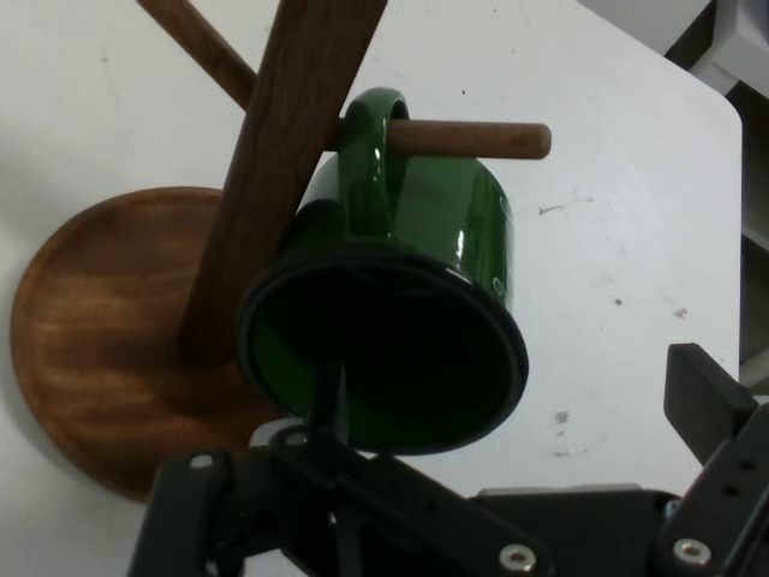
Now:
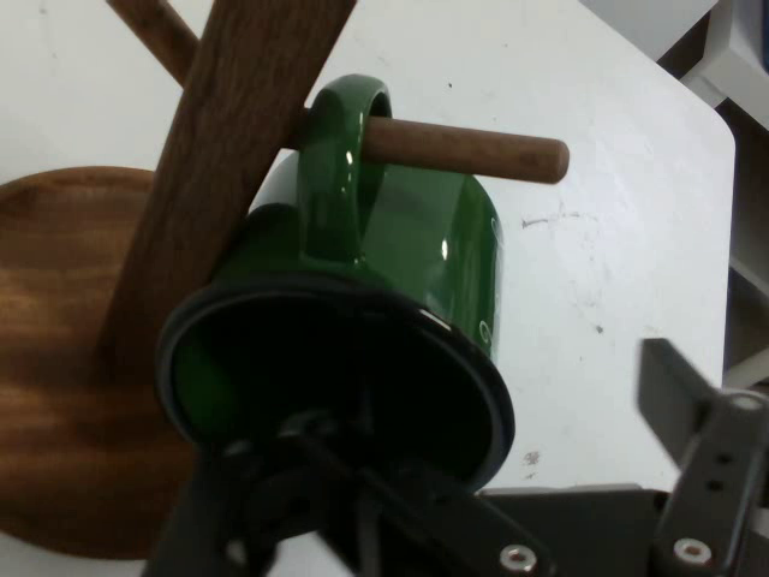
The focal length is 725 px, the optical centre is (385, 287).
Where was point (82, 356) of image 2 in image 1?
[167, 344]
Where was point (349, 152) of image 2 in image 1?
[376, 149]
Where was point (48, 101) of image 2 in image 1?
[117, 136]
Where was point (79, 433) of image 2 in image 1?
[171, 407]
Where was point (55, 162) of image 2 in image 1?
[128, 187]
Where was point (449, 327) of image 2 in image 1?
[469, 281]
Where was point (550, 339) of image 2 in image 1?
[572, 313]
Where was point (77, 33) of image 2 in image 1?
[135, 75]
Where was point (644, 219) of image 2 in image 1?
[655, 199]
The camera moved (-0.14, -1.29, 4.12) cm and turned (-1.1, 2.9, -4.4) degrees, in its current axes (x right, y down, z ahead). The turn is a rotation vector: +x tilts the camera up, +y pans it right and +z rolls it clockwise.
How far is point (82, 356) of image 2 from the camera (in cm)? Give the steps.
In image 1: (167, 344)
Lens distortion: small
Corrected for the turn = (167, 344) rotated by (1.1, -2.9, 4.4) degrees = (123, 312)
Shift in y = 312 - 356 = -44 px
Pixels from centre = 312 - 287 = 25 px
Depth = (focal length * move down - pixels from centre * move ahead) / shift = (725 * (-1.29) - 25 * 4.12) / (-44) = (-935.25 - 103) / (-44) = -1038.25 / (-44) = 23.6 cm
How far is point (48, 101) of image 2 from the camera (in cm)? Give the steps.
In image 1: (117, 136)
Lens distortion: small
Corrected for the turn = (117, 136) rotated by (1.1, -2.9, 4.4) degrees = (87, 96)
Shift in x = 87 - 48 = 39 px
Pixels from centre = 87 - 385 = -298 px
Depth = (focal length * move right - pixels from centre * move ahead) / shift = (725 * (-0.14) - (-298) * 4.12) / 39 = (-101.5 - (-1227.76)) / 39 = 1126.26 / 39 = 28.9 cm
